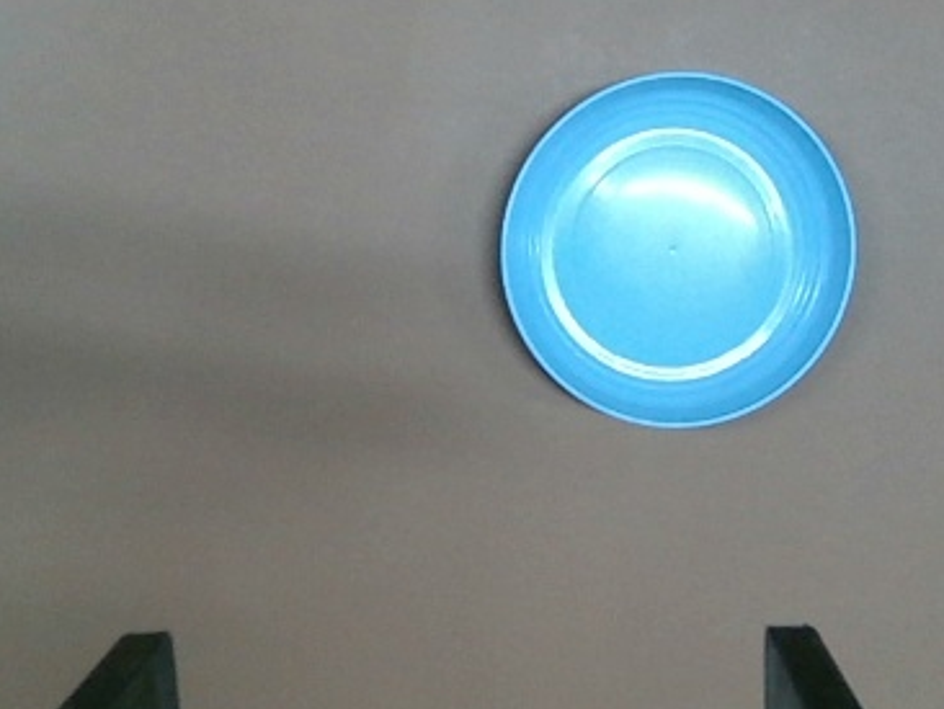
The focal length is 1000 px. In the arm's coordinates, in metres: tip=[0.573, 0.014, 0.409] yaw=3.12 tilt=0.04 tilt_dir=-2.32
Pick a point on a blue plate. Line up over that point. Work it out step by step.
Blue plate: pixel (679, 212)
Where the gripper would land: (496, 319)
Gap right in the image ≈ 0.105 m
Gap up in the image ≈ 0.061 m
Image right, in the arm's axes = (cos(yaw), sin(yaw)) = (cos(3.12), sin(3.12)) = (-1.000, 0.022)
Image up, in the arm's axes = (-sin(yaw), cos(yaw)) = (-0.022, -1.000)
Move = gap right × image right + gap up × image up = 0.105 × (-1.000, 0.022) + 0.061 × (-0.022, -1.000) = (-0.106, -0.059) m
New position = tip + move = (0.573, 0.014) + (-0.106, -0.059) = (0.467, -0.045) m
Length of the move = √((-0.106)² + (-0.059)²) = 0.121 m
Lined up to begin with (within 0.02 m)? 0.121 ≥ 0.02, so no
